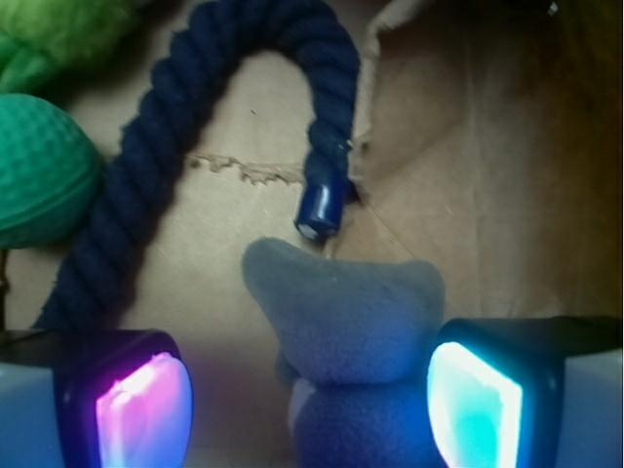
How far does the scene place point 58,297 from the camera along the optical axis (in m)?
0.082

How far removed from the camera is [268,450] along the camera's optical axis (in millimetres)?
98

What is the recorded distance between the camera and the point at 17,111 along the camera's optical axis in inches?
2.66

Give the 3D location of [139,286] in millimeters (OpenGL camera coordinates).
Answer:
(-49, -15, -98)

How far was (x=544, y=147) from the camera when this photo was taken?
94 mm

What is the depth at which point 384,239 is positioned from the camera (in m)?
0.104

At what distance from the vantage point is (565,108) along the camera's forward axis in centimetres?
8.9

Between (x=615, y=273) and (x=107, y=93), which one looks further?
(x=107, y=93)

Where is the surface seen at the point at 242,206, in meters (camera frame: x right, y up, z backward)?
(-0.017, 0.010, -0.102)

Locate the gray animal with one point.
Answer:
[357,340]

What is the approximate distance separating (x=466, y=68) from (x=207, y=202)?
98 millimetres

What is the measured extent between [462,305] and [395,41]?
87 mm

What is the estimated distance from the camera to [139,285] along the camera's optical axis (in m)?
0.098

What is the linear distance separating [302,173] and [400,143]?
0.032 meters

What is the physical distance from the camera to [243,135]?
4.10 inches

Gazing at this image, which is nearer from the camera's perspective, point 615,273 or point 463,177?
point 615,273

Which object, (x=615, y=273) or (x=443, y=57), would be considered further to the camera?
(x=443, y=57)
